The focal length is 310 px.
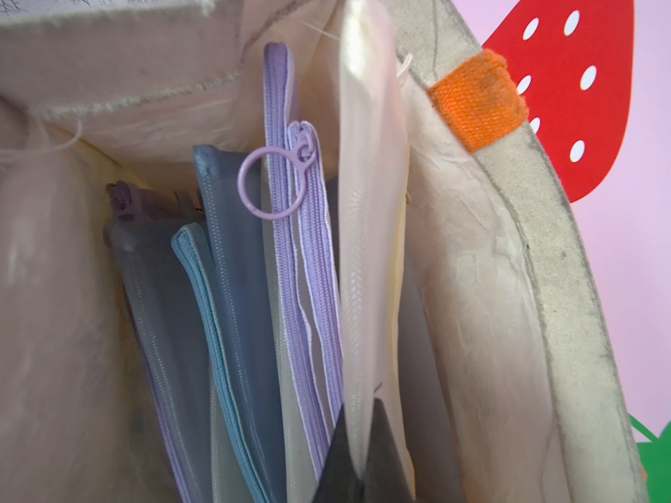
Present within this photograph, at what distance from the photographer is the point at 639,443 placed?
0.678 ft

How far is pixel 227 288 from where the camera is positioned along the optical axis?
5.18 inches

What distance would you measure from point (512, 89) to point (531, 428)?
0.161 metres

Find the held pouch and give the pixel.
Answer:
(370,215)

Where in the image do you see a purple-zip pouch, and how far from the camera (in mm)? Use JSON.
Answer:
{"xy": [301, 272], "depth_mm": 112}

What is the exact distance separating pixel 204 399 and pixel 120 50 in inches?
5.44

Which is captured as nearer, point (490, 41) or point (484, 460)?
point (484, 460)

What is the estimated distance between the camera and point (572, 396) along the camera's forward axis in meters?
0.148

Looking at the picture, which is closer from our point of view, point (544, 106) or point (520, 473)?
point (520, 473)

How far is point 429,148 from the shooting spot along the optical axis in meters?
0.163

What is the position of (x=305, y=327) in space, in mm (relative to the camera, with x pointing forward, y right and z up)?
(112, -10, -25)

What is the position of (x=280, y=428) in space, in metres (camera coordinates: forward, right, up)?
(0.140, -0.024, -0.073)

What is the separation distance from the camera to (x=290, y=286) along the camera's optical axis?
0.114 metres

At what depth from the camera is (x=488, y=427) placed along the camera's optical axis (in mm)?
178

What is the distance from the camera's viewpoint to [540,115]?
24.6 cm

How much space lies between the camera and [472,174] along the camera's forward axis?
164 millimetres

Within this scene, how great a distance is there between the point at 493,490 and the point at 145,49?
24.6 cm

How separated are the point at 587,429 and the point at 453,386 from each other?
75 mm

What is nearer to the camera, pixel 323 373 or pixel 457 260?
pixel 323 373
